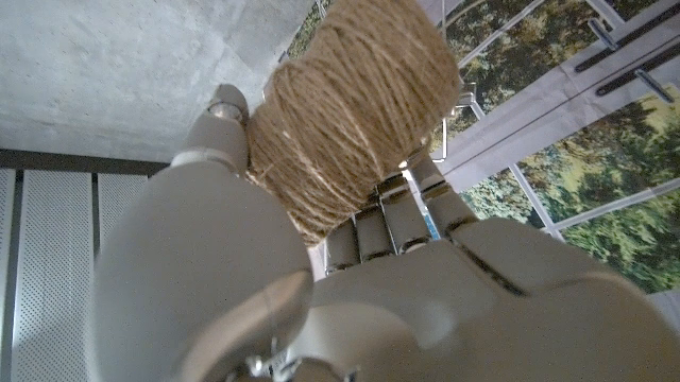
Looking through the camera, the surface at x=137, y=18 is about 73.0 centimetres away.
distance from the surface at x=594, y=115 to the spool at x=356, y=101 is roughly 49.4 centimetres
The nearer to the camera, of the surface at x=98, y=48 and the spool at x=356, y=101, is the spool at x=356, y=101.
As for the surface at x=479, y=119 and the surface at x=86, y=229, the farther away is the surface at x=86, y=229.
